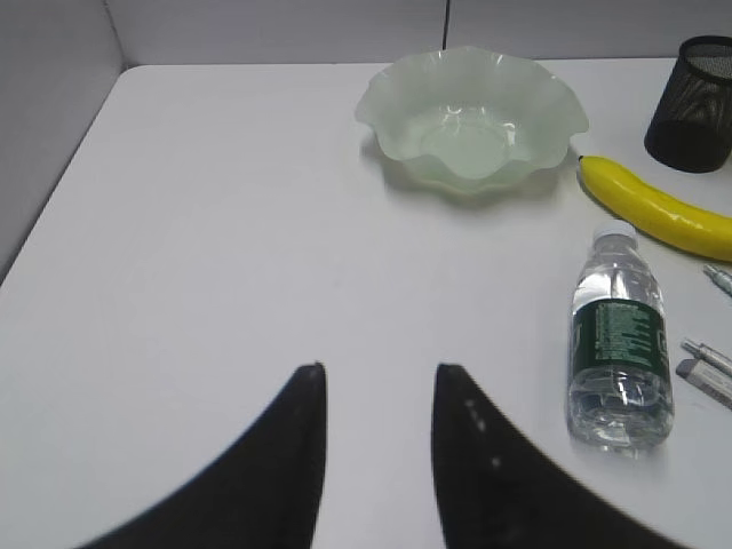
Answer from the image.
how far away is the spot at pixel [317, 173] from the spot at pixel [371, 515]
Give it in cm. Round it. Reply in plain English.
33 cm or so.
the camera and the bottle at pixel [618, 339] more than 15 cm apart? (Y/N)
Y
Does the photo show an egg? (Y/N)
N
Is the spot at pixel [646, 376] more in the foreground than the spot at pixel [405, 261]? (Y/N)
Y
